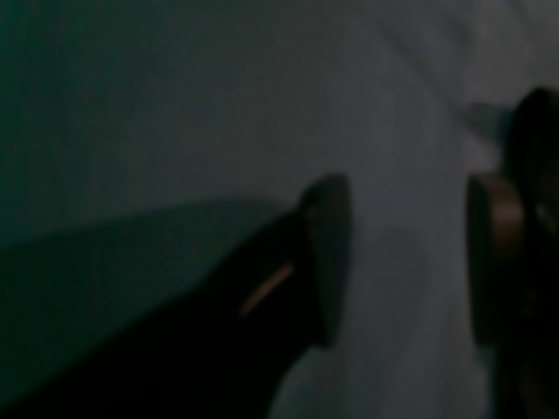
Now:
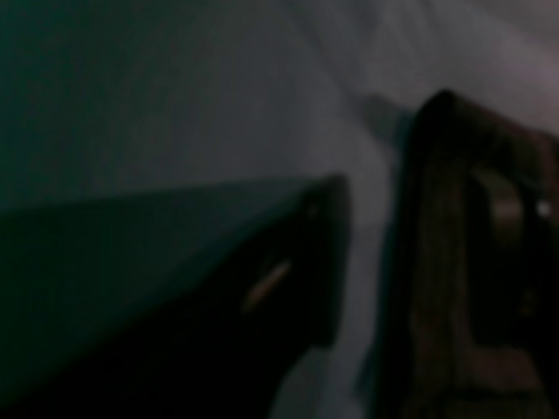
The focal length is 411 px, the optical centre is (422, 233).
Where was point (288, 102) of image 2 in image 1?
[403, 124]
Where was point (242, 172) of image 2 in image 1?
[373, 188]
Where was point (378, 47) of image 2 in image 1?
[475, 57]
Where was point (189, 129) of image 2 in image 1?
[332, 161]
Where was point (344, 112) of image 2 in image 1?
[449, 123]
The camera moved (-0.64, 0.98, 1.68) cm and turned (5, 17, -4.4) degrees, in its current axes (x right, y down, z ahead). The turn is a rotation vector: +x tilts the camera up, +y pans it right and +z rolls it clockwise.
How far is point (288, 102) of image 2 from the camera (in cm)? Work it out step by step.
Match in image 1: (403, 124)
Lens distortion: small
Without the rotation = (403, 124) rotated by (-5, -17, 4.4) degrees = (285, 151)
Disparity in y = 151 - 102 = 49 px
Pixels from centre = 151 - 233 = -82 px
Depth = (focal length * move down - pixels from centre * move ahead) / disparity = (411 * 0.98 - (-82) * 1.68) / 49 = (402.78 - (-137.76)) / 49 = 540.54 / 49 = 11.0 cm
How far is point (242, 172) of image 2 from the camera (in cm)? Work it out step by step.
Match in image 1: (373, 188)
Lens distortion: small
Without the rotation = (373, 188) rotated by (-5, -17, 4.4) degrees = (244, 213)
Disparity in y = 213 - 172 = 41 px
Pixels from centre = 213 - 233 = -20 px
Depth = (focal length * move down - pixels from centre * move ahead) / disparity = (411 * 0.98 - (-20) * 1.68) / 41 = (402.78 - (-33.6)) / 41 = 436.38 / 41 = 10.6 cm
